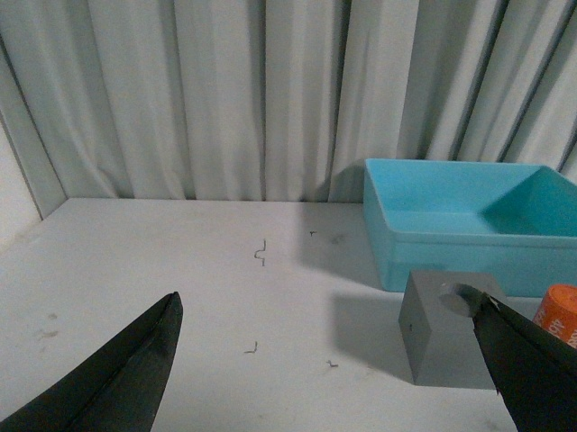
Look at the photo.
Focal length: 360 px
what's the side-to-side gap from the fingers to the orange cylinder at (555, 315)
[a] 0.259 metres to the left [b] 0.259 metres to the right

[b]

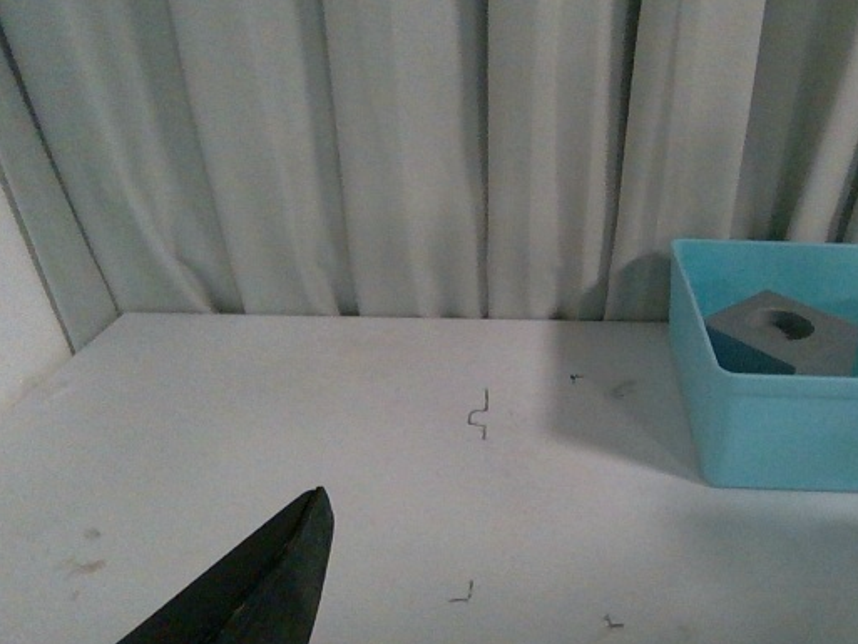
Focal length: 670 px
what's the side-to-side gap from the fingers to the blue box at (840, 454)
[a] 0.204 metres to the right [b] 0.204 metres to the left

[a]

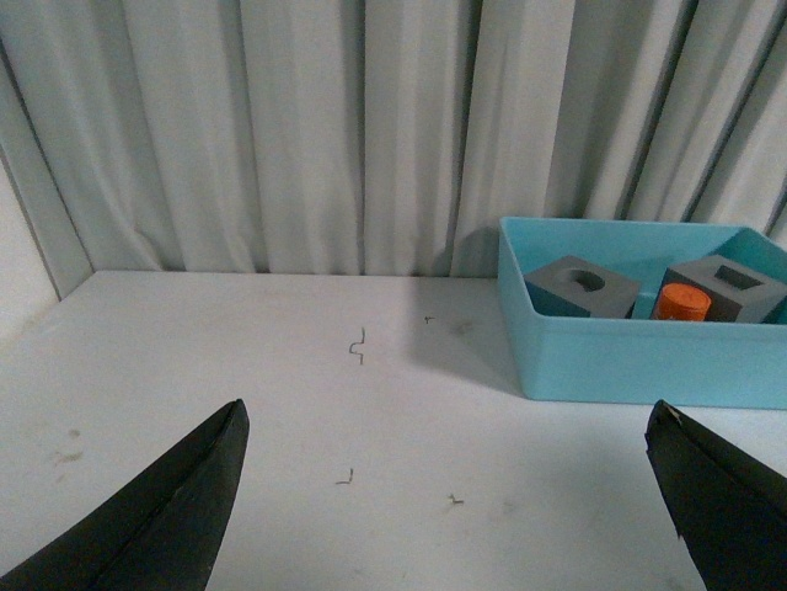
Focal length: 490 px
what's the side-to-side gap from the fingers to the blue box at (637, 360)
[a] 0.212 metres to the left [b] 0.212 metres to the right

[b]

